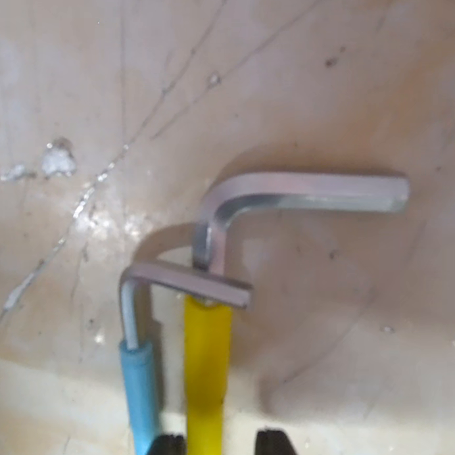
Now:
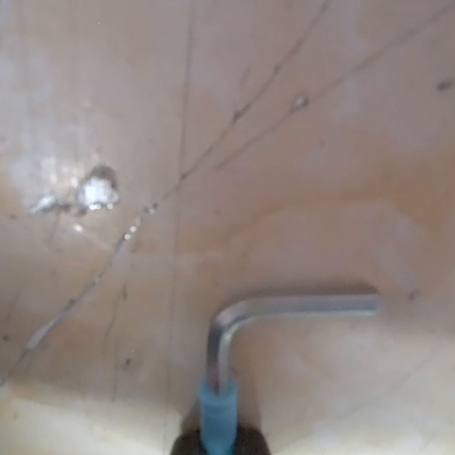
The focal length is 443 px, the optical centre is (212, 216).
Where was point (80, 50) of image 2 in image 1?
[39, 41]
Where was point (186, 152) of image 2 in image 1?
[127, 125]
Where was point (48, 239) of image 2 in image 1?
[20, 204]
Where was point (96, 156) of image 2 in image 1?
[56, 130]
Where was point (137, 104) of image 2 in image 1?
[85, 84]
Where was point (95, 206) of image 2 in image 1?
[56, 173]
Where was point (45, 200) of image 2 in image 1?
[16, 169]
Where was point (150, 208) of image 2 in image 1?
[101, 174]
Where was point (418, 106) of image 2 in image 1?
[312, 80]
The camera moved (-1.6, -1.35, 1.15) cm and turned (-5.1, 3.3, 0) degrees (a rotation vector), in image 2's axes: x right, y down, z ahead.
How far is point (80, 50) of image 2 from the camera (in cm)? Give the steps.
In image 1: (39, 41)
Lens distortion: small, but non-square pixels can throw off triangulation
Depth by eye ≈ 5.9 cm
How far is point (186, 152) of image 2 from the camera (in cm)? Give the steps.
In image 1: (127, 125)
Lens distortion: small, but non-square pixels can throw off triangulation
Depth by eye ≈ 6.5 cm
